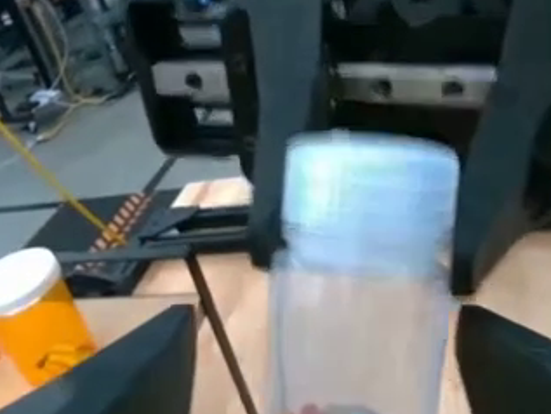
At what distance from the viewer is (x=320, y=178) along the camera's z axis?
0.10m

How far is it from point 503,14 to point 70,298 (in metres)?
0.23

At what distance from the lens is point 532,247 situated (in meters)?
0.51

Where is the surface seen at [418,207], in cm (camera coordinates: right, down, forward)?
(2.4, 0.0, 9.5)

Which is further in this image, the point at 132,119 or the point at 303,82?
the point at 132,119

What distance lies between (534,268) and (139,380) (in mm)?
480

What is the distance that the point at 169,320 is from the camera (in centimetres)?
9.9

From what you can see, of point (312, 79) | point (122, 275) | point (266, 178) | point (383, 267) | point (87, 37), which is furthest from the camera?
point (87, 37)

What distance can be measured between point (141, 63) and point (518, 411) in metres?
0.15

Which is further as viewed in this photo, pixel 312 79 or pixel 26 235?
pixel 26 235

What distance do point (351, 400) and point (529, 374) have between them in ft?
0.10

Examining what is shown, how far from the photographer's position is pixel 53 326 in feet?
0.87

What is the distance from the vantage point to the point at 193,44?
0.19 metres

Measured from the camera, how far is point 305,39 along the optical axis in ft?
0.47

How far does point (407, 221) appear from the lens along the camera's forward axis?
3.72 inches

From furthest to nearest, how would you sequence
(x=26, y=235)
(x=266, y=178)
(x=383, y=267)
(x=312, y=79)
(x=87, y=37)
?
1. (x=87, y=37)
2. (x=26, y=235)
3. (x=312, y=79)
4. (x=266, y=178)
5. (x=383, y=267)

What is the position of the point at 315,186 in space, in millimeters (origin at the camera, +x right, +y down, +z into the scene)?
(7, -3, 98)

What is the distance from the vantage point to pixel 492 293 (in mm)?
475

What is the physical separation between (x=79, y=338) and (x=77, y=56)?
4704mm

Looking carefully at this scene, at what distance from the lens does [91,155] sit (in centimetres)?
340.7

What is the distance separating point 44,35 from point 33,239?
2.21m

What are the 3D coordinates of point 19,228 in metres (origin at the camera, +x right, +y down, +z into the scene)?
(-1.271, 0.110, 2.782)
